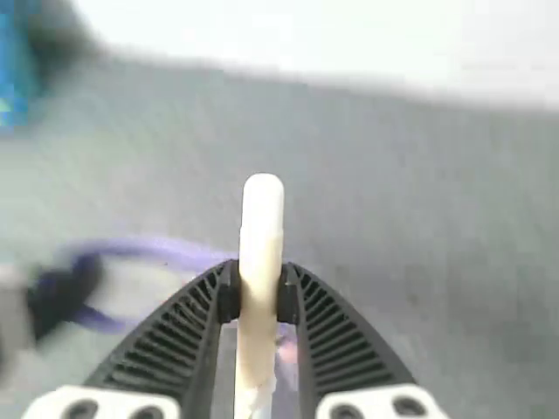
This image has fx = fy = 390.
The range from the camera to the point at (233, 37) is 48.9 cm.
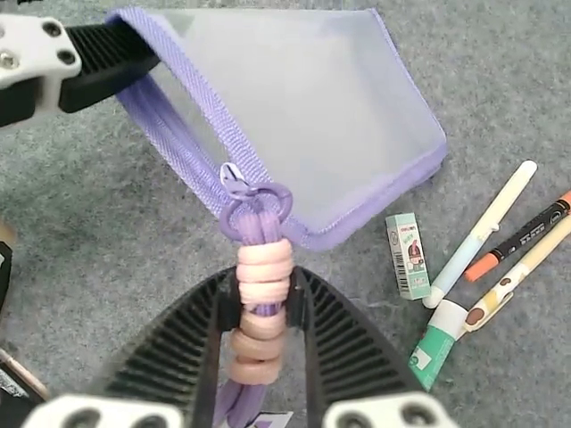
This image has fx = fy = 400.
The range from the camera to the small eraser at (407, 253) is 28.3 cm.
